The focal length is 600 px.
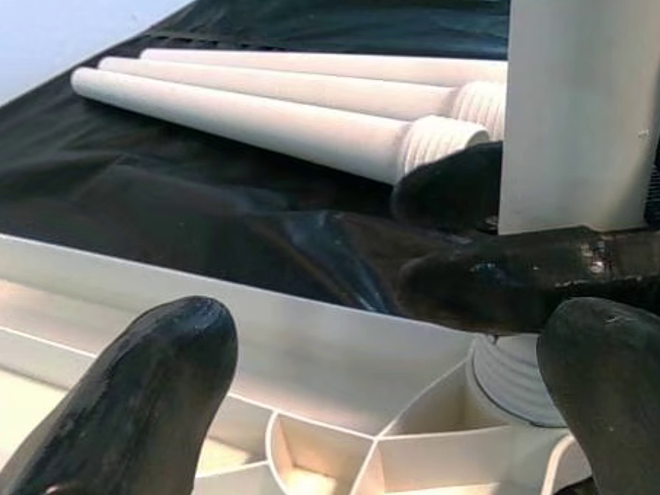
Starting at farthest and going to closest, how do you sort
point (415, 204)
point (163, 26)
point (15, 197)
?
point (163, 26) > point (15, 197) > point (415, 204)

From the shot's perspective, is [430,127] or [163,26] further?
[163,26]

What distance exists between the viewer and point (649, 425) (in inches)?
2.82

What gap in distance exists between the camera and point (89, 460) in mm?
60

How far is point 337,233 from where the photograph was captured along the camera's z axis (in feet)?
1.014

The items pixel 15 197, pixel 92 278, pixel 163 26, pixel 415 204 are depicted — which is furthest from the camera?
pixel 163 26

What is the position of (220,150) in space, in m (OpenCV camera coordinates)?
(-0.075, -0.066, 0.412)

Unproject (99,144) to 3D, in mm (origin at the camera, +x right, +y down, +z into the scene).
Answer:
(-170, -76, 444)

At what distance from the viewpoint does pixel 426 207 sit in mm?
208

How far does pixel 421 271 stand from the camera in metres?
0.156

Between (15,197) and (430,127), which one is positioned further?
(15,197)

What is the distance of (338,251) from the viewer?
29.9 centimetres

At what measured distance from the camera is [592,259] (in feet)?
0.467

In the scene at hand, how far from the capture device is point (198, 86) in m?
0.449

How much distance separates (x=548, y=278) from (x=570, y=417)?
5.4cm

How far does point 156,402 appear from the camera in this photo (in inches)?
2.81

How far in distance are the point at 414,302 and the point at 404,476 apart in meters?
0.063

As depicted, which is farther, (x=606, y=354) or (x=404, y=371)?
(x=404, y=371)

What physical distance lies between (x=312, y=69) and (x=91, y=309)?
0.747 ft

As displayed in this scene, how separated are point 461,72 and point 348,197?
10.0 cm

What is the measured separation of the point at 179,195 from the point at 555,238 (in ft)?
0.868

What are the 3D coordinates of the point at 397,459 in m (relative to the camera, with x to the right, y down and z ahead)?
(0.021, 0.067, 0.185)

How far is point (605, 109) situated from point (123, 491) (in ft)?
0.402
